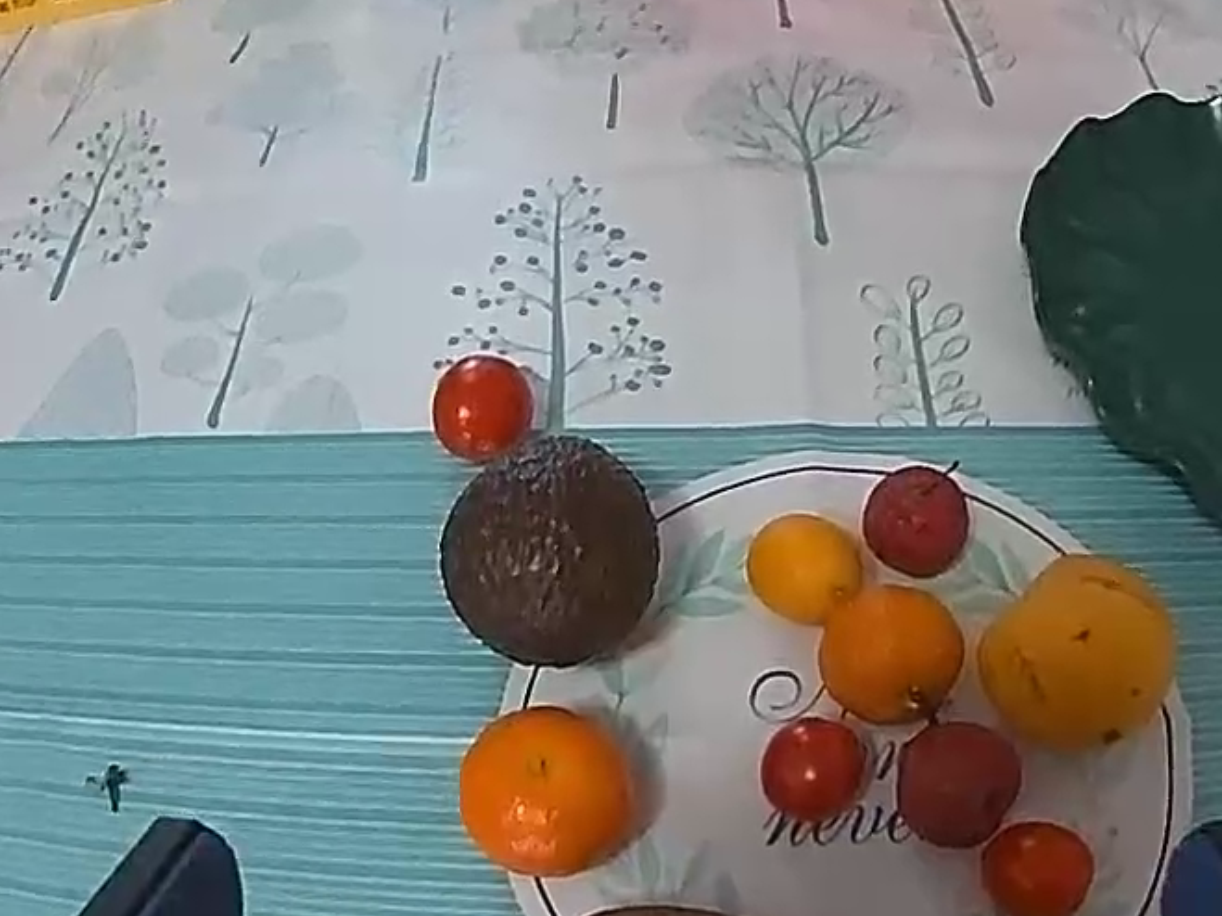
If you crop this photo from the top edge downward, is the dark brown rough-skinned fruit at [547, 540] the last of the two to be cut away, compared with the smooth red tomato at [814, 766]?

no

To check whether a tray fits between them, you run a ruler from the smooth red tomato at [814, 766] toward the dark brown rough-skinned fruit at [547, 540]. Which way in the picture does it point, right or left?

left

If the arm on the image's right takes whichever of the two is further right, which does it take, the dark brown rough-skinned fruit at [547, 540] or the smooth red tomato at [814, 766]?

the smooth red tomato

